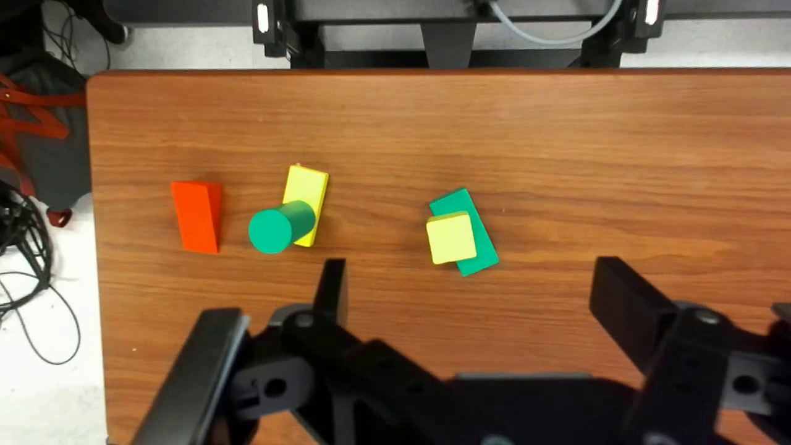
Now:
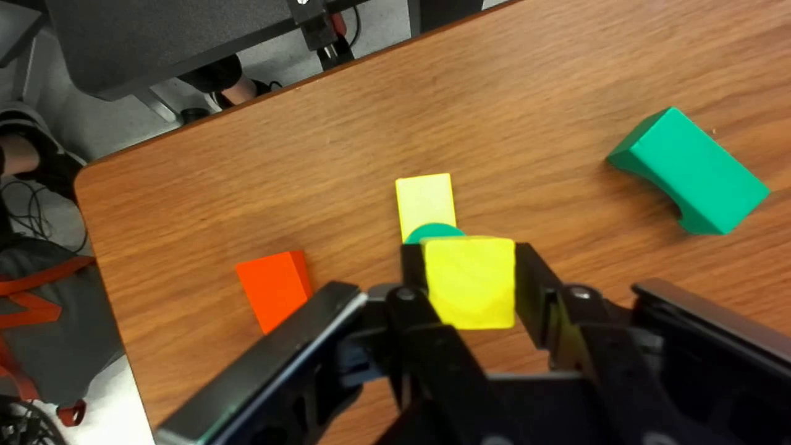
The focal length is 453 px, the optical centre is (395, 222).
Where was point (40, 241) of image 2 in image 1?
[65, 66]
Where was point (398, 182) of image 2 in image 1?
[291, 166]
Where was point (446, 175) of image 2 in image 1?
[324, 174]
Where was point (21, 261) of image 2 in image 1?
[45, 79]
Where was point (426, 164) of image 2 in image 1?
[318, 160]
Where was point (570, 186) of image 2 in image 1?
[402, 211]
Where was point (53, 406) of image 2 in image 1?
[45, 206]
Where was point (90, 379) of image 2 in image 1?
[81, 195]
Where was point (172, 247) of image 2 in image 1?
[140, 151]
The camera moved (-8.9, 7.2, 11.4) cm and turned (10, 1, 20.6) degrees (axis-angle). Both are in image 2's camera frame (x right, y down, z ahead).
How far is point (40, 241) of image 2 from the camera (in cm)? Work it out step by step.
In image 1: (65, 66)
Lens distortion: small
With the camera's turn undone = (65, 66) rotated by (-10, -1, -20.6) degrees = (40, 271)
Shift in y = 271 - 241 = 30 px
Pixels from centre = 271 - 222 = 49 px
Depth = (focal length · move down - pixels from centre · move ahead) / shift = (453 · 7.2 - 49 · 11.4) / 30 = (3261.6 - 558.6) / 30 = 2703 / 30 = 90.1 cm
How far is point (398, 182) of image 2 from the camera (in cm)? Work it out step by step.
In image 1: (291, 166)
Lens distortion: small
With the camera's turn undone = (291, 166) rotated by (-10, -1, -20.6) degrees = (284, 285)
Shift in x = 284 - 398 = -114 px
Pixels from centre = 284 - 395 = -111 px
Depth = (focal length · move right - pixels from centre · move ahead) / shift = (453 · (-8.9) - (-111) · 11.4) / (-114) = (-4031.7 - (-1265.4)) / (-114) = -2766.3 / (-114) = 24.3 cm
